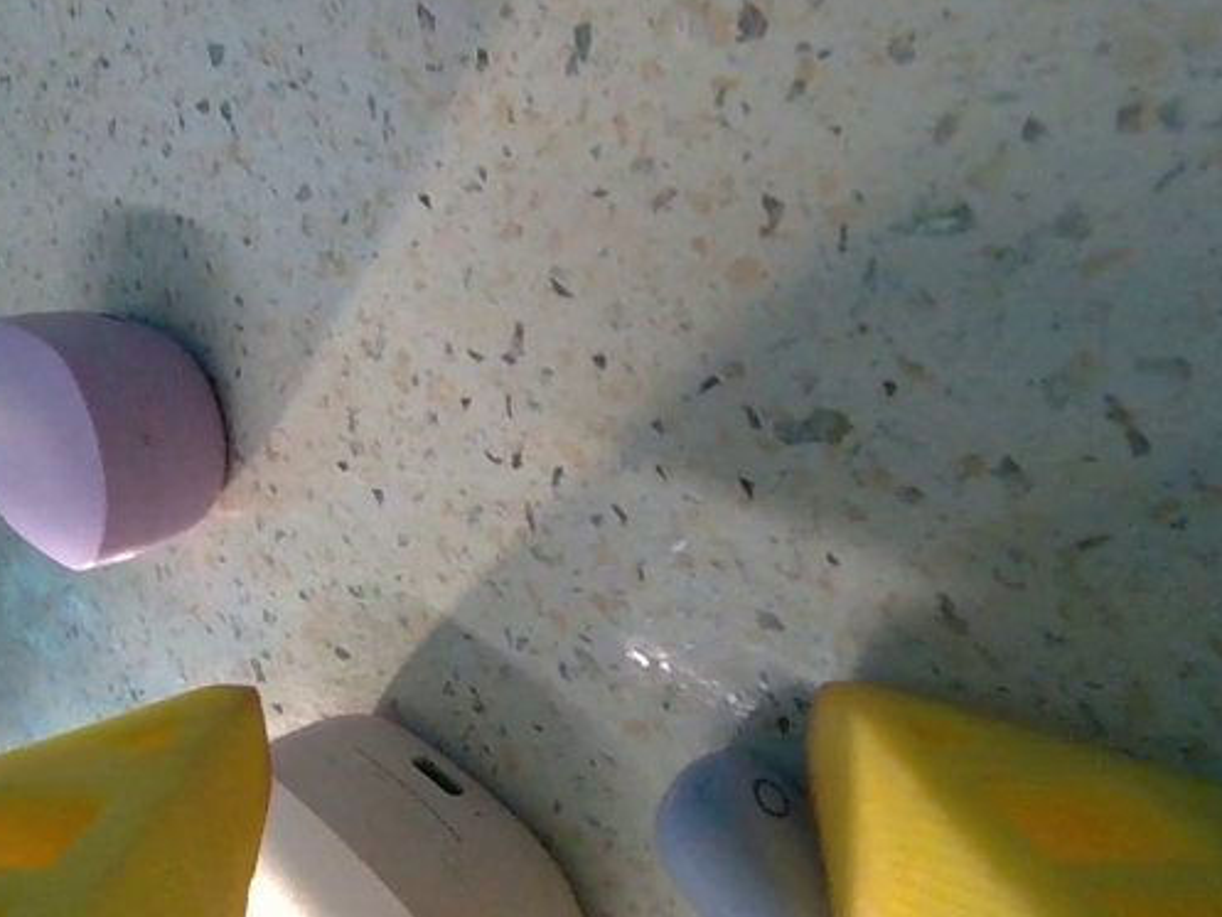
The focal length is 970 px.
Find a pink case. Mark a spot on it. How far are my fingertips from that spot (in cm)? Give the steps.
Where the fingertips would meet: at (536, 733), depth ≈ 9.3 cm
Pink case: at (94, 421), depth ≈ 14.5 cm
Ahead = object depth − fingertip depth = 14.5 − 9.3 = 5.2 cm
Right of the fingertips ≈ -6.6 cm
Down from the fingertips ≈ -2.8 cm
Total distance = √(ahead² + right² + down²) = √(5.2² + (-6.6)² + (-2.8)²) = 8.9 cm
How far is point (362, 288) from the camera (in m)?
0.13
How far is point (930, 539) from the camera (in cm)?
8.6
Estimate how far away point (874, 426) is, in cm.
8.8
